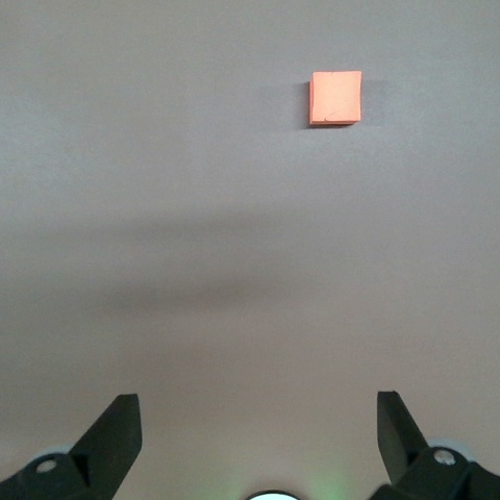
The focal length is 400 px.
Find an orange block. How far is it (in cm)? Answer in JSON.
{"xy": [335, 98], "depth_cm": 52.2}
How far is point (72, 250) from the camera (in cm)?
60.7
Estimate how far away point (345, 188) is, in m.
0.584
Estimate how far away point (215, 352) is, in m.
0.641
